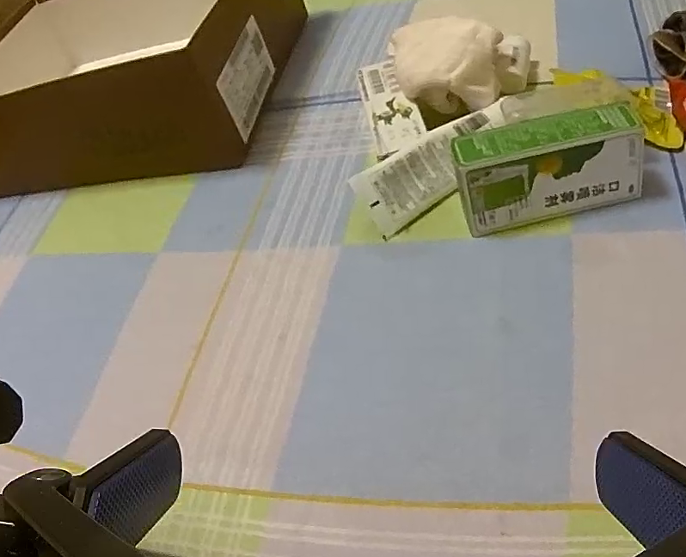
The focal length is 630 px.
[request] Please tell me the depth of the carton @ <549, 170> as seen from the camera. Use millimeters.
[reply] About 365 millimetres.
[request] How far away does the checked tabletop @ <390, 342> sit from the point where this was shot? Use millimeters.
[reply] About 365 millimetres.
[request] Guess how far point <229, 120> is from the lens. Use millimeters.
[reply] About 498 millimetres.
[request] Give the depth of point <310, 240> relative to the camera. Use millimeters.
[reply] About 441 millimetres.
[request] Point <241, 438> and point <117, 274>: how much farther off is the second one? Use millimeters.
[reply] About 125 millimetres.
